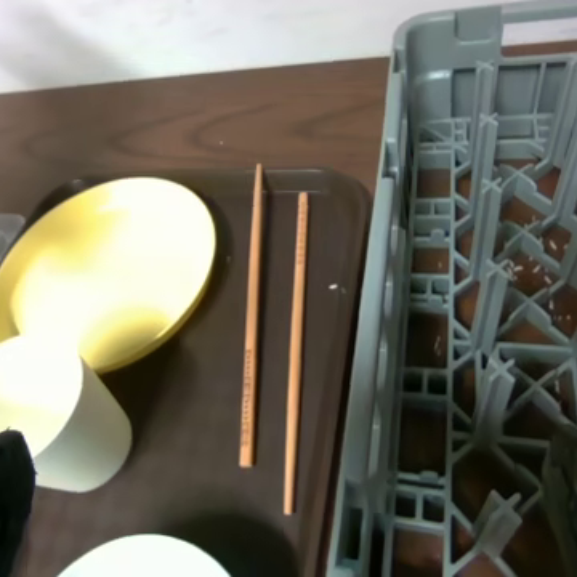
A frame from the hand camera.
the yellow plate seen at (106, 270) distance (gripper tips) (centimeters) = 35.5
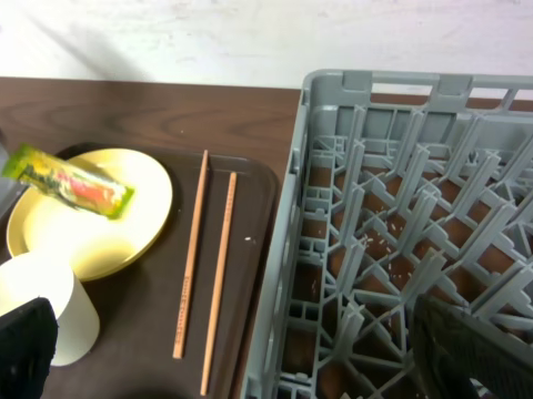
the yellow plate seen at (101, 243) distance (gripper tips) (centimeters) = 32.3
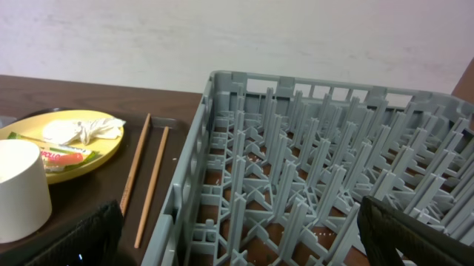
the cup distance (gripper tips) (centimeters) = 24.4
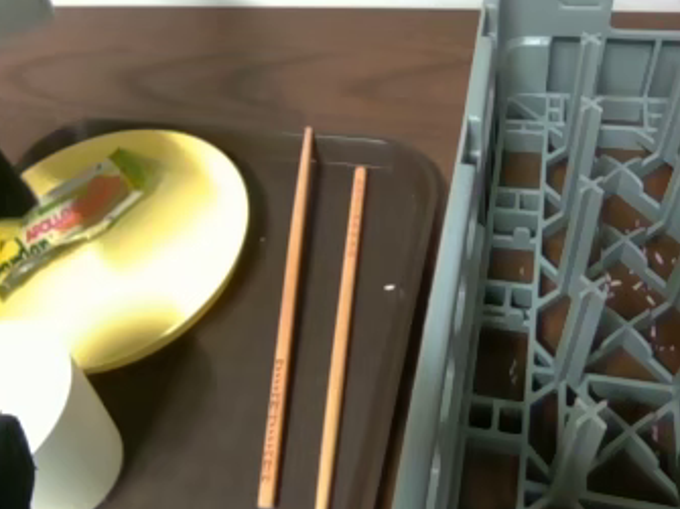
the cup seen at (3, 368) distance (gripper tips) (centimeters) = 24.3
